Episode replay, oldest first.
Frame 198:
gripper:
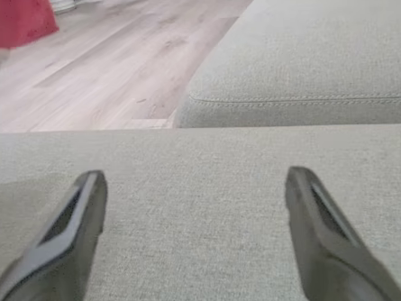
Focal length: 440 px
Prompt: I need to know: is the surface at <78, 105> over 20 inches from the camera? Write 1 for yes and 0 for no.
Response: 1

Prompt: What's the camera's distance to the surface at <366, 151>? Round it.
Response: Maybe 13 inches.

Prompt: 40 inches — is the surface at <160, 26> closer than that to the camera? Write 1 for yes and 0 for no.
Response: 0

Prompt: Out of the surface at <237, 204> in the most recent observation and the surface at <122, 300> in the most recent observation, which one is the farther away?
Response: The surface at <237, 204> in the most recent observation is further.

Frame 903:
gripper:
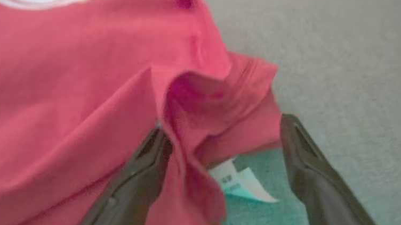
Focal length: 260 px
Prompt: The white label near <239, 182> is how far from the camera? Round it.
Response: Maybe 5 inches.

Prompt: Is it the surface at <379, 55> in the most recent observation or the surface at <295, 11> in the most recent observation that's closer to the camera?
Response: The surface at <379, 55> in the most recent observation.

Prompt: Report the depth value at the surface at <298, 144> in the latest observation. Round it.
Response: I'd say 4 inches.

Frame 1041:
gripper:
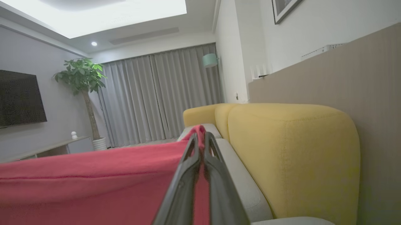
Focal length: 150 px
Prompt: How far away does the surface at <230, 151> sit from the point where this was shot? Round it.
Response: Looks like 47 inches.

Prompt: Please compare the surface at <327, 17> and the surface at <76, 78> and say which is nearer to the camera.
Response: The surface at <327, 17> sits closer.

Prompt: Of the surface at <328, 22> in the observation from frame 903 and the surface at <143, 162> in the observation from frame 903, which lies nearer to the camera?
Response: That's the surface at <143, 162> in the observation from frame 903.

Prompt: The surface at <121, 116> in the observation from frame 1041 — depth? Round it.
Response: Roughly 146 inches from the viewpoint.

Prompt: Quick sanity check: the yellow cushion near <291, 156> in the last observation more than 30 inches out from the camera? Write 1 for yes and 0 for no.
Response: 0

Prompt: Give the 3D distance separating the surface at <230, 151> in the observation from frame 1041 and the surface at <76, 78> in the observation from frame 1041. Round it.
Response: Around 123 inches, point to point.

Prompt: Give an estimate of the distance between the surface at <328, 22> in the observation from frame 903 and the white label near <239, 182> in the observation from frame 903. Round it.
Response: roughly 6 inches

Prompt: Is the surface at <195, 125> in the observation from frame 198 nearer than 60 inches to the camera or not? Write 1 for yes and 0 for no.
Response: 1

